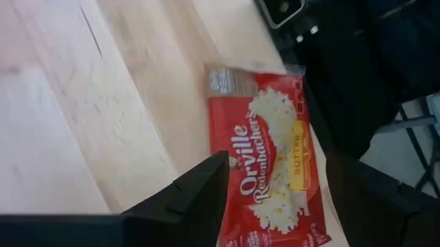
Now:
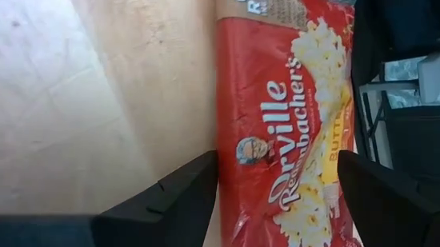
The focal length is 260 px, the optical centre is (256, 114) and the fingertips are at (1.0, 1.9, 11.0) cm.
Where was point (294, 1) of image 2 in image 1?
[249, 82]
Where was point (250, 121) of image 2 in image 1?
[225, 147]
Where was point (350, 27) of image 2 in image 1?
[298, 88]
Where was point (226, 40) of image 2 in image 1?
[211, 109]
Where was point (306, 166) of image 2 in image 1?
[272, 177]
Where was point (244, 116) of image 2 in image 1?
[222, 145]
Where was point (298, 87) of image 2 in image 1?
[255, 128]
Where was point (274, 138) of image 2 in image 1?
[240, 156]
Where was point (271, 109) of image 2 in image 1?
[238, 141]
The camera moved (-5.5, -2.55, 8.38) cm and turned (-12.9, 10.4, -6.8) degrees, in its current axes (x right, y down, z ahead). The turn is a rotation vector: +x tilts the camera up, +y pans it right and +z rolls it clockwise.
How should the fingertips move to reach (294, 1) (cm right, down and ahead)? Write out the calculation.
Same point in image 1: (249, 82)
Lens distortion: small
With the camera's turn undone = (249, 82) rotated by (12.9, -10.4, 6.8) degrees = (207, 15)
Disparity in x = 207 − 294 = -87 px
Pixels from centre = 207 − 256 = -49 px
Depth = (focal length × move right − pixels from centre × move ahead) / disparity = (260 × (-5.5) − (-49) × 8.38) / (-87) = (-1430 − (-410.62)) / (-87) = -1019.38 / (-87) = 11.7 cm
Right of the camera = (x − centre x) × depth / focal length = (294 − 256) × 11.7 / 260 = 1.7 cm
Down from the camera = (y − centre y) × depth / focal length = (1 − 114) × 11.7 / 260 = -5.1 cm
From the fingertips = (right, down, depth) − fingertips = (1.7, -5.1, 11.7) − (1.0, 1.9, 11.0) = (0.7, -7.0, 0.7) cm
Between the fingers? no
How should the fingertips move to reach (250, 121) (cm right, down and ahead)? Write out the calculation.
Same point in image 1: (225, 147)
Lens distortion: small
With the camera's turn undone = (225, 147) rotated by (12.9, -10.4, 6.8) degrees = (175, 81)
Disparity in x = 175 − 250 = -75 px
Pixels from centre = 175 − 256 = -81 px
Depth = (focal length × move right − pixels from centre × move ahead) / disparity = (260 × (-5.5) − (-81) × 8.38) / (-75) = (-1430 − (-678.78)) / (-75) = -751.22 / (-75) = 10.0 cm
Right of the camera = (x − centre x) × depth / focal length = (250 − 256) × 10.0 / 260 = -0.2 cm
Down from the camera = (y − centre y) × depth / focal length = (121 − 114) × 10.0 / 260 = 0.3 cm
From the fingertips = (right, down, depth) − fingertips = (-0.2, 0.3, 10.0) − (1.0, 1.9, 11.0) = (-1.2, -1.6, -1.0) cm
Between the fingers? no
